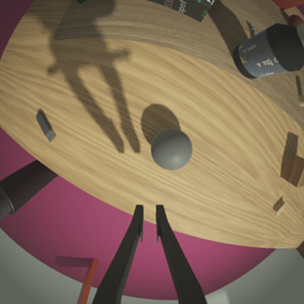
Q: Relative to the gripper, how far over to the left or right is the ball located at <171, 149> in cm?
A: right by 1.8
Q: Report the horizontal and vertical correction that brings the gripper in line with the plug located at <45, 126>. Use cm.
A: left by 13.9, up by 7.8
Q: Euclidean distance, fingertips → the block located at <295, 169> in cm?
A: 26.1
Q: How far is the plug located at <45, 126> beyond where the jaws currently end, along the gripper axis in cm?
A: 4.5
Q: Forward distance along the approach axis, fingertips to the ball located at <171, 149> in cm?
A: 1.2
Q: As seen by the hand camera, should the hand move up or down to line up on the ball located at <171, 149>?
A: up
